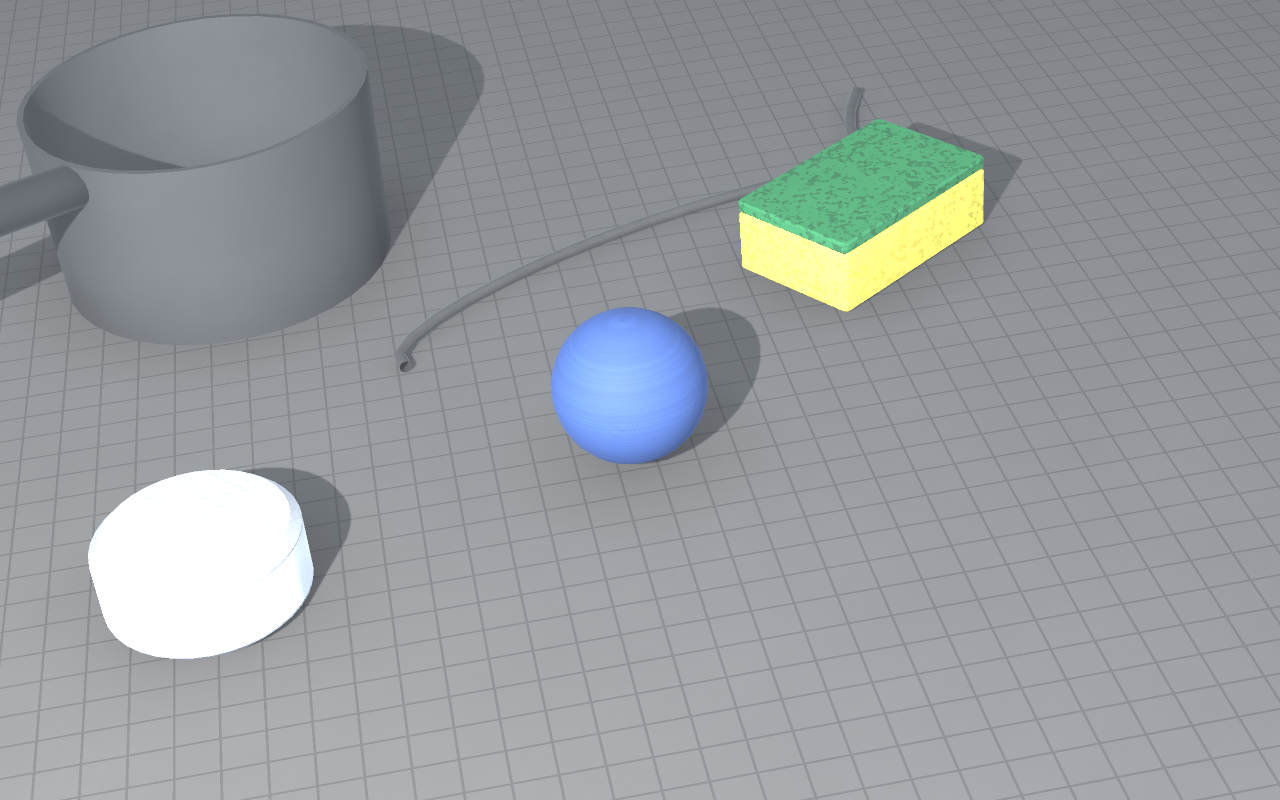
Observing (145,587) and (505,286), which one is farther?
(505,286)

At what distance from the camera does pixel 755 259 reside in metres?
1.02

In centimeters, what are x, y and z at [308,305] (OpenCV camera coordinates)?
(-16.0, -4.6, 102.5)

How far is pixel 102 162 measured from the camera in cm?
110.4

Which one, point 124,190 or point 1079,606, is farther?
point 124,190

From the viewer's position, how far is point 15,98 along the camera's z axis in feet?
4.13

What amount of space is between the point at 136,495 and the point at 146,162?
315mm

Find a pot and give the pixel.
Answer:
(216,218)

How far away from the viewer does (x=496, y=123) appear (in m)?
1.18

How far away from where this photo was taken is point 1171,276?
3.273ft

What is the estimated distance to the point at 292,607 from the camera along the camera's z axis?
83.8 cm

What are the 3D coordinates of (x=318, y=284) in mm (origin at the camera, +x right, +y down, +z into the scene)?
(-155, -56, 1024)

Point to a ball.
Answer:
[629,385]

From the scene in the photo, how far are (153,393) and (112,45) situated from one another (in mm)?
209

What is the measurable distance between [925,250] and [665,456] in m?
0.19

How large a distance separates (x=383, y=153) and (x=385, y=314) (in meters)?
0.17

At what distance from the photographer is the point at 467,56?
1257 mm

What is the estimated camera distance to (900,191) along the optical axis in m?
1.01
